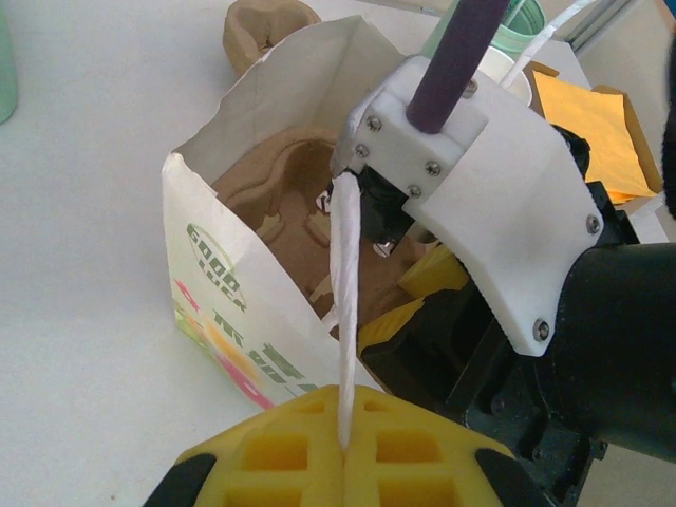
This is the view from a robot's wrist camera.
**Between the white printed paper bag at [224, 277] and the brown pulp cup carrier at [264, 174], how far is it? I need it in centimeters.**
Roughly 6.5 cm.

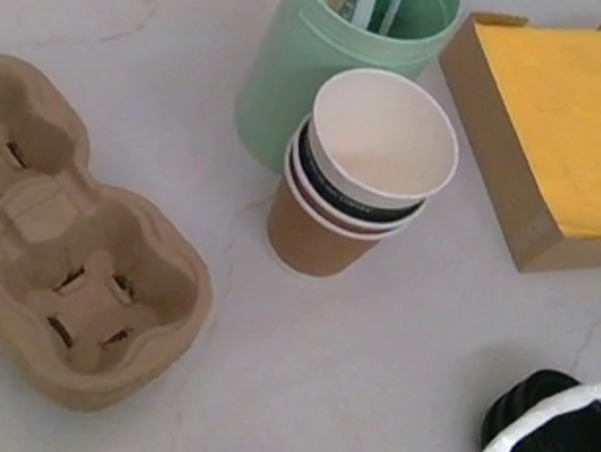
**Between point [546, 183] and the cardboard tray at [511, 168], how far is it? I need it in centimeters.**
Roughly 3.0 cm.

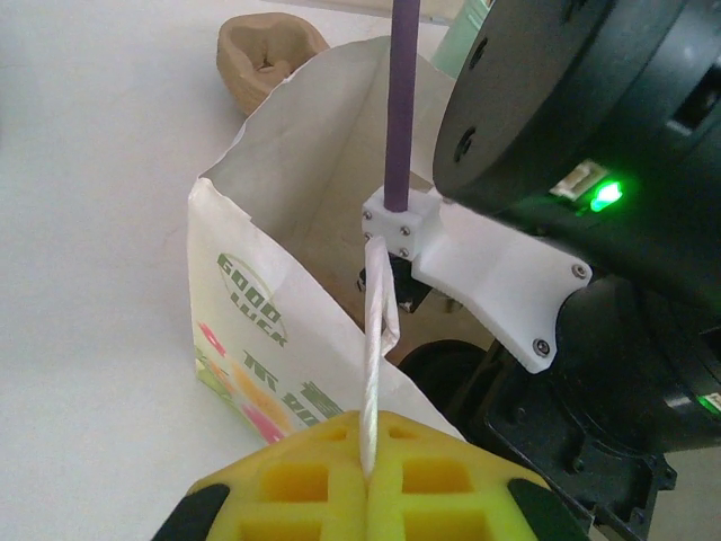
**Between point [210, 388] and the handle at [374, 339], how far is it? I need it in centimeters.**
Roughly 30.0 cm.

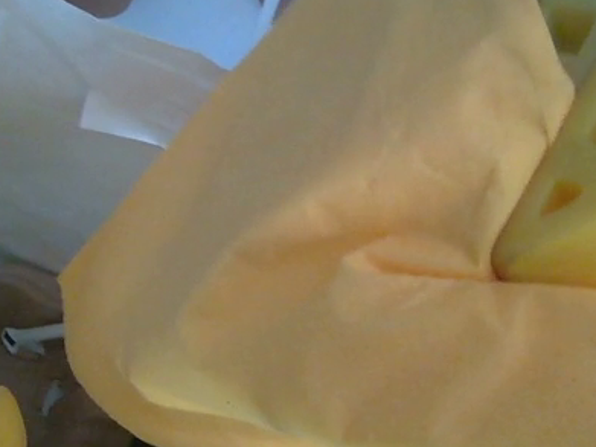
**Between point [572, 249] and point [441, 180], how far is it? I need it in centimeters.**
Roughly 2.0 cm.

